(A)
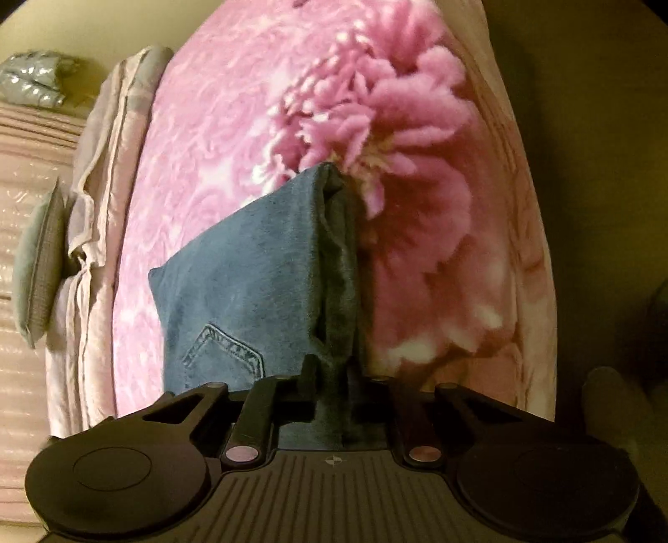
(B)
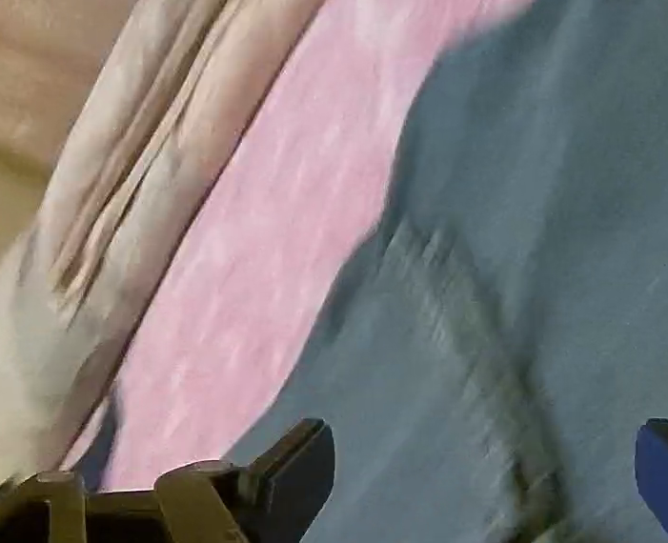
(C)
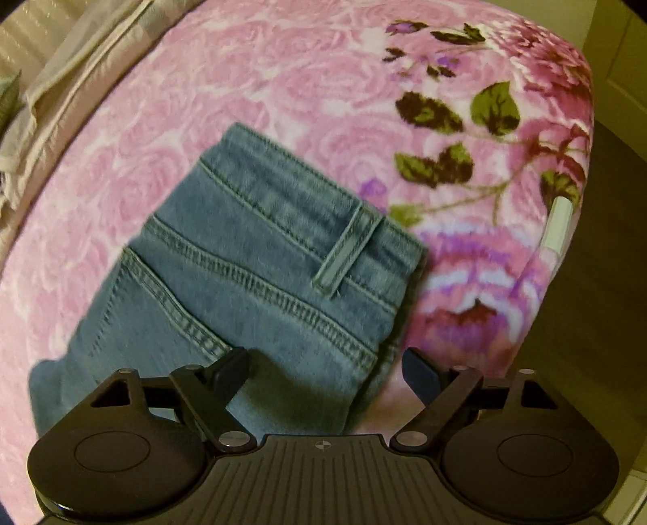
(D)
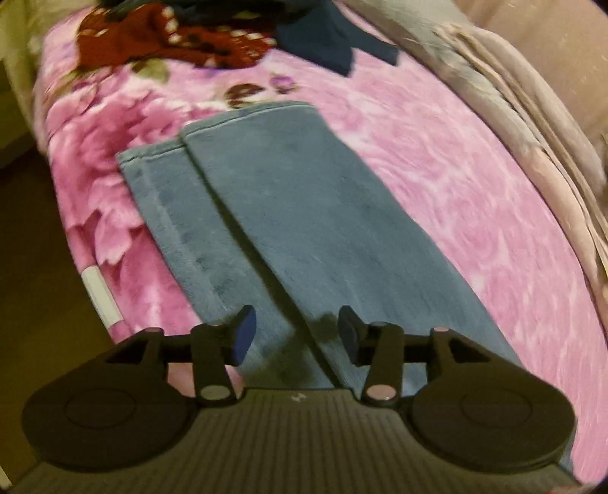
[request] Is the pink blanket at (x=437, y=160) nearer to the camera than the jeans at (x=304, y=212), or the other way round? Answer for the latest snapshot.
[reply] jeans
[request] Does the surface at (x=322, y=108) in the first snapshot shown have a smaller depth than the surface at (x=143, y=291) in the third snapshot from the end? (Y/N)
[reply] Y.
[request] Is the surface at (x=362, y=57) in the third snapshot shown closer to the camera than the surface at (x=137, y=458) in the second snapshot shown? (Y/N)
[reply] Y.
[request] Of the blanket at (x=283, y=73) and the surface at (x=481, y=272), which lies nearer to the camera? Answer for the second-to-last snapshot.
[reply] surface at (x=481, y=272)
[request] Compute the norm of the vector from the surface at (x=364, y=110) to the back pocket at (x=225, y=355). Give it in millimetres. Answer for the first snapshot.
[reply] 173
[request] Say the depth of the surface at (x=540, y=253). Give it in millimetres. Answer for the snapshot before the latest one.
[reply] 162
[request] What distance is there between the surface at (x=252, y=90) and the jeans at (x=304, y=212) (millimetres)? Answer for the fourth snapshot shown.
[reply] 176
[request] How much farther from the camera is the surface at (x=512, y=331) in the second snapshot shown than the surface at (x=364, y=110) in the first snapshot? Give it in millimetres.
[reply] 69
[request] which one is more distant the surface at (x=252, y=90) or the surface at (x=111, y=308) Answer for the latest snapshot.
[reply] surface at (x=252, y=90)
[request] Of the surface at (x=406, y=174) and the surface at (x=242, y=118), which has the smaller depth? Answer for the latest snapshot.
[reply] surface at (x=242, y=118)
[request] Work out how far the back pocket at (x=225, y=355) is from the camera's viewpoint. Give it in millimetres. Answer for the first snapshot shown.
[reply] 167
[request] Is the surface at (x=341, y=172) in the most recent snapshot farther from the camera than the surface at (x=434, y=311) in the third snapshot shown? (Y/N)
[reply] Y.
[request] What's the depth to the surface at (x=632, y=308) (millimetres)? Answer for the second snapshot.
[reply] 202
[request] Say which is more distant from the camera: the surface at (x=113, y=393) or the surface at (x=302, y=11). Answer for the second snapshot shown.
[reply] surface at (x=113, y=393)
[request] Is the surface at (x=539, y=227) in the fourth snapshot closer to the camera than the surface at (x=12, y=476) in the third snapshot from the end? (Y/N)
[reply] Y.
